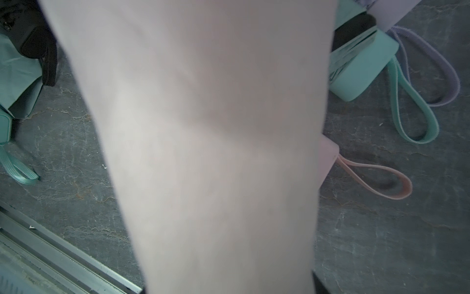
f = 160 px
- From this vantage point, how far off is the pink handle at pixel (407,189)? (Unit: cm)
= 15.0
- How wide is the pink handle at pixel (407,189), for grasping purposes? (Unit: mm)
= 24
